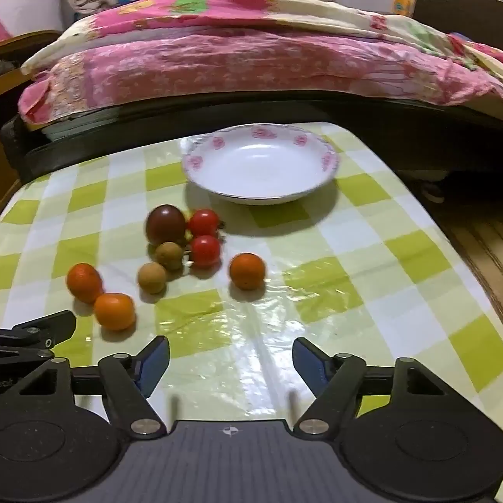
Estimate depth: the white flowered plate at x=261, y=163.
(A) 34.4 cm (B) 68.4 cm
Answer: (A) 34.4 cm
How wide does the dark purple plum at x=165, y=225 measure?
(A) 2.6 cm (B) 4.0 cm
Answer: (B) 4.0 cm
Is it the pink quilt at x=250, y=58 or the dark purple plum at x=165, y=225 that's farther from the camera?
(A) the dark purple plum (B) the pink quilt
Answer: (B) the pink quilt
